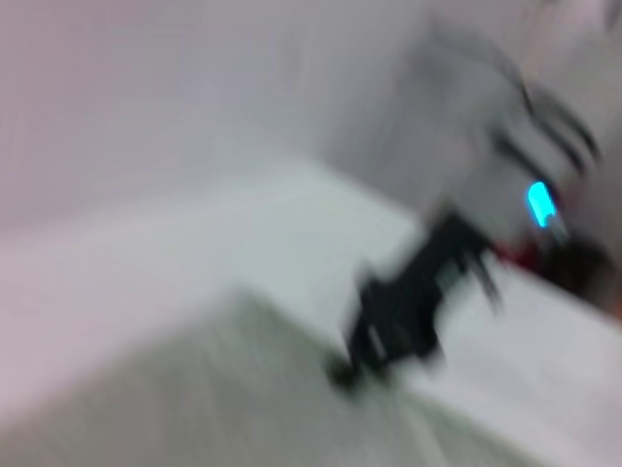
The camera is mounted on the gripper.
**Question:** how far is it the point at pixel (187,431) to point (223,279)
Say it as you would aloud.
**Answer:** nineteen centimetres

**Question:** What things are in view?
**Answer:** A black device, a small cyan light, a grey surface, white surfaces, dark cable-like shapes

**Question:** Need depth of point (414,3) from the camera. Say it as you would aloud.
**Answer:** ninety-three centimetres

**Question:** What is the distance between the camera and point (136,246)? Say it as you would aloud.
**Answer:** fifty-five centimetres

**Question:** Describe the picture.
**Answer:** A blurry, tilted view shows a black mechanical-looking object over pale white and grey surfaces, with a bright cyan light and dark curved shapes at the right.

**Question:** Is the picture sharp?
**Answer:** No, the picture is very blurry.

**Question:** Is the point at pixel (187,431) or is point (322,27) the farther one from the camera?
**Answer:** point (322,27)

